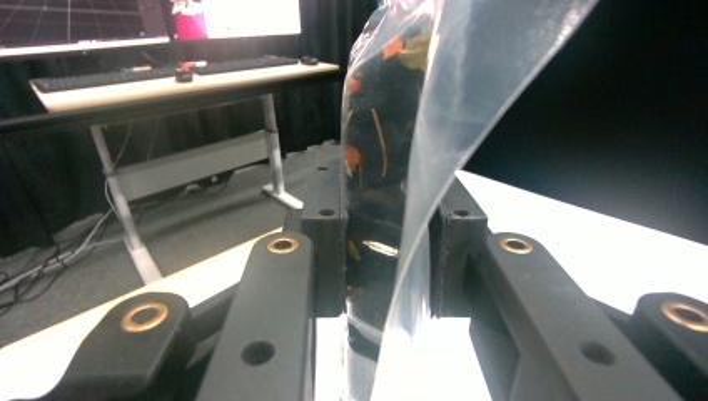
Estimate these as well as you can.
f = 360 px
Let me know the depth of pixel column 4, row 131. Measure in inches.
30.9
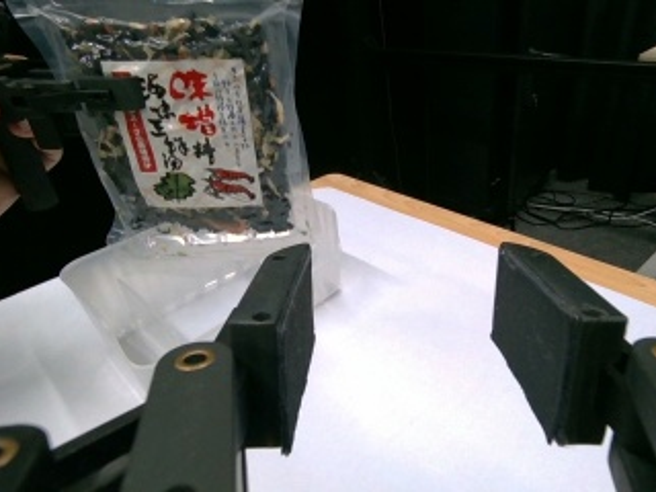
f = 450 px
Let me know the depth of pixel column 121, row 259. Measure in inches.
17.7
